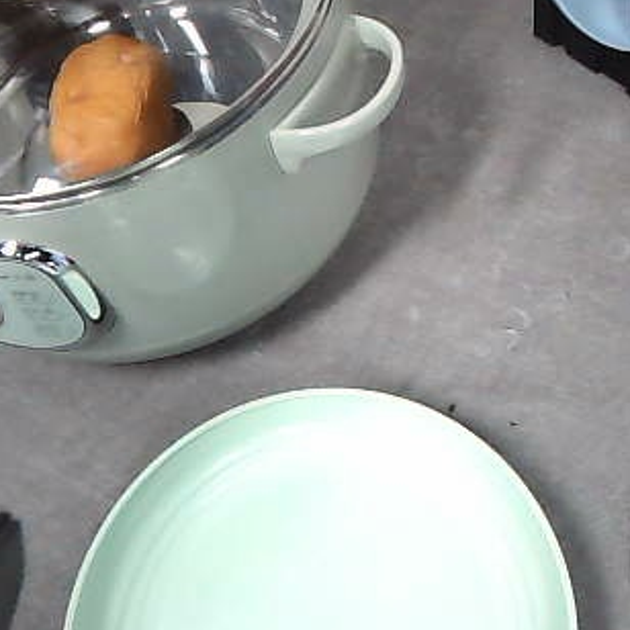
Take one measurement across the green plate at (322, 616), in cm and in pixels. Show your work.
Real size ≈ 19.5 cm
Edge pixels: (72, 600), (571, 600)
Size in pixels = 571 - 72 = 499 px
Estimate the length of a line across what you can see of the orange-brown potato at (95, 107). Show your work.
Real size ≈ 6.1 cm
Edge pixels: (51, 123), (170, 80)
Size in pixels = sqrt((170 - 51)^2 + (123 - 80)^2) = 127 px
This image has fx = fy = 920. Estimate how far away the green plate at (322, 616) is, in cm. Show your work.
Distance = focal length * real size / size in pixels = 920 * 19.5 / 499 = 36.0 cm
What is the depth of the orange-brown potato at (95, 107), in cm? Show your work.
Distance = focal length * real size / size in pixels = 920 * 6.1 / 127 = 44.2 cm
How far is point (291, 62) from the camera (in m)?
0.36
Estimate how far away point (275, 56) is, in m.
0.49
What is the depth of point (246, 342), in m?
0.46
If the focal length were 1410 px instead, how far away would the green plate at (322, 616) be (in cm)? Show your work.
Distance = focal length * real size / size in pixels = 1410 * 19.5 / 499 = 55.1 cm
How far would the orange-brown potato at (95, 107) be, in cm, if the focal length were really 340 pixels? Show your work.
Distance = focal length * real size / size in pixels = 340 * 6.1 / 127 = 16.3 cm
